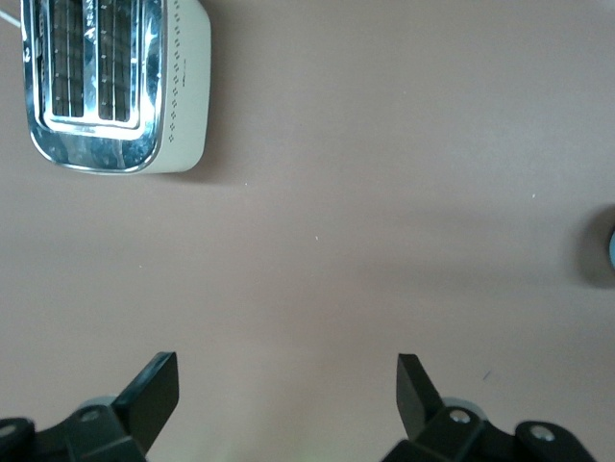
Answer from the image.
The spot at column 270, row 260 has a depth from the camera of 0.61 m.
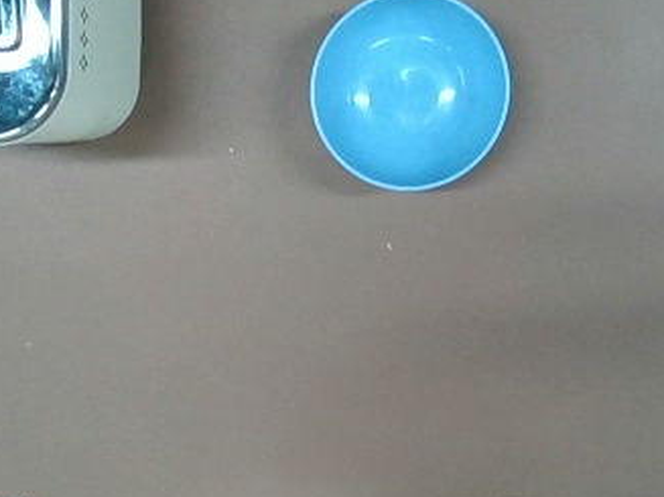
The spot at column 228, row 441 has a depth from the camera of 0.64 m.
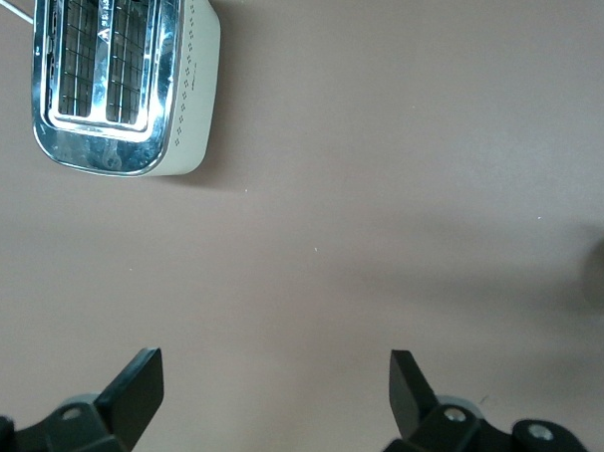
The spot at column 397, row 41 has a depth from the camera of 0.56 m.
